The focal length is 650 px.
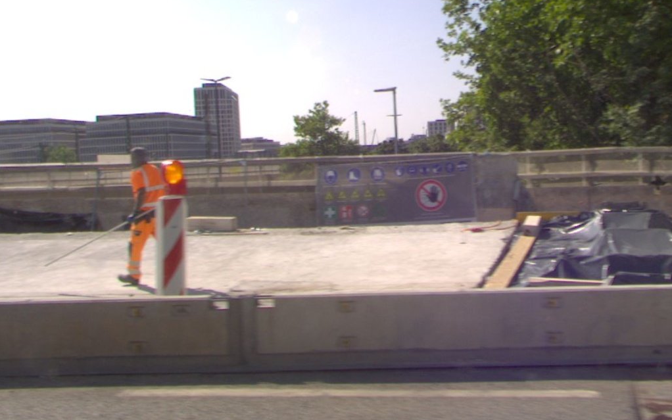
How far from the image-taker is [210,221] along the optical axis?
13.5m

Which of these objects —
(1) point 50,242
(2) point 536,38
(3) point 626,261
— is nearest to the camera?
(3) point 626,261

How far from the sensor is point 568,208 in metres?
13.7

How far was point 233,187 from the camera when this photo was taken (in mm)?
14736

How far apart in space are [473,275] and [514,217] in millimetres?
5924

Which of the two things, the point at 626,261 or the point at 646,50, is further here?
the point at 646,50

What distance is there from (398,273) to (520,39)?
478 inches

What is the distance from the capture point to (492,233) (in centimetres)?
1143

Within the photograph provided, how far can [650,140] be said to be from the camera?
14505mm

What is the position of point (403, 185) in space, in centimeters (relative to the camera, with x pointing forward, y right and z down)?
(1408, 149, -50)

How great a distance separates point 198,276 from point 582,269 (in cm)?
514

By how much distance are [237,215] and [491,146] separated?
20.6 ft

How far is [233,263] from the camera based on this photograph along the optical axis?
1004 centimetres

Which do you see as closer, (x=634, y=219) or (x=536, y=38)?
(x=634, y=219)

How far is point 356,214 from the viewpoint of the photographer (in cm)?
1415

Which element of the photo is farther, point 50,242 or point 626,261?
point 50,242

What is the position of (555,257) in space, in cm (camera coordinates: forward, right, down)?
(924, 324, 68)

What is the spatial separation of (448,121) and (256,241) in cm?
1025

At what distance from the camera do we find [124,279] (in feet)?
29.7

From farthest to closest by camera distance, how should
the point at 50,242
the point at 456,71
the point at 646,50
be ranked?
1. the point at 456,71
2. the point at 646,50
3. the point at 50,242

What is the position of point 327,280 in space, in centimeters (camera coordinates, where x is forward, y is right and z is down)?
(866, -10, 89)

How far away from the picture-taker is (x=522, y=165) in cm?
1368

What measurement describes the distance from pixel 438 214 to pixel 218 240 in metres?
4.70
